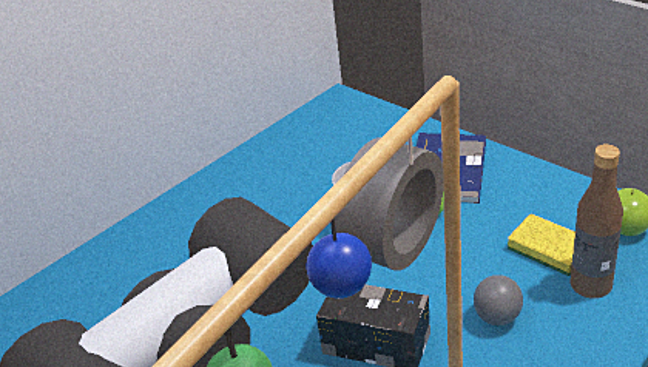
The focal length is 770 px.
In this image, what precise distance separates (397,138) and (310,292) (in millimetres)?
579

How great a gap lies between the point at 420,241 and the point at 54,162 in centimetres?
68.5

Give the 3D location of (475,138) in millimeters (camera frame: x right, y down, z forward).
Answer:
(270, -81, 1352)

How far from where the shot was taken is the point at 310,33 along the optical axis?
1470 mm

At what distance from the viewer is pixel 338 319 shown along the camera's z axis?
974 mm

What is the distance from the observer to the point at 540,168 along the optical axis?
128.0 cm

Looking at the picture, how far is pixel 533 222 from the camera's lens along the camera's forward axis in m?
1.139

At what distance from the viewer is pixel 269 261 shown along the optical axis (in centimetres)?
48.5

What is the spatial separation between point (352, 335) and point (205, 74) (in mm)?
553

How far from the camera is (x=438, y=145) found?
134.6 cm

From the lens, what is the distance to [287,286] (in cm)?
82.7

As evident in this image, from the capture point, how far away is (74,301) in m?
1.169

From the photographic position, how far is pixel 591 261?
997mm

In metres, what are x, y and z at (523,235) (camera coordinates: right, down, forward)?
(0.296, 0.078, 1.120)

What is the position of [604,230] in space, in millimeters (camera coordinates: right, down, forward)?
(361, 62, 960)
